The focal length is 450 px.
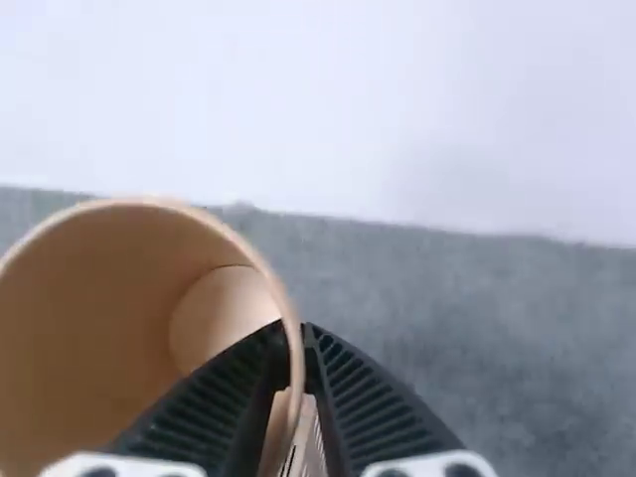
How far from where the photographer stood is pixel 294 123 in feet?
1.49

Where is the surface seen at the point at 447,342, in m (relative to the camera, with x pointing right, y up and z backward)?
(0.108, -0.088, -0.369)

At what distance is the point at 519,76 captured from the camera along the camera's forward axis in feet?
1.25

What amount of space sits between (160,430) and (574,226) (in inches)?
17.80

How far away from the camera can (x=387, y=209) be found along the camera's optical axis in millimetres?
487

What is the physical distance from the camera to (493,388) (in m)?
0.34

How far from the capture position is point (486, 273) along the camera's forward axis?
40.1cm

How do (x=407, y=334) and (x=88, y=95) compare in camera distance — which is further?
(x=88, y=95)

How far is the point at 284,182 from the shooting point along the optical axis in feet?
1.64

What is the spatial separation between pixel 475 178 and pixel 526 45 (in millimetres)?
131

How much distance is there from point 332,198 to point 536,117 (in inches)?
8.27

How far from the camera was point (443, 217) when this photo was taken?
0.47 m

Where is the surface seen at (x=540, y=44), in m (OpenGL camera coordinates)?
(0.178, 0.149, -0.358)

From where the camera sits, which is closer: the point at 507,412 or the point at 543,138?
the point at 507,412

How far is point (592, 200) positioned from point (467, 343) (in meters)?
0.19

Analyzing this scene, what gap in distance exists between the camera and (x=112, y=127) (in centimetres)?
50.6

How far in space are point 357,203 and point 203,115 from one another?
0.610ft

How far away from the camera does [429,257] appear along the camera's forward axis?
1.381ft

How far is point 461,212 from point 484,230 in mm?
44

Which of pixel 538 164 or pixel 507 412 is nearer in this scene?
pixel 507 412

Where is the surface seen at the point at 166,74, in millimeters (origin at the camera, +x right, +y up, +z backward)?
(-144, 155, -441)
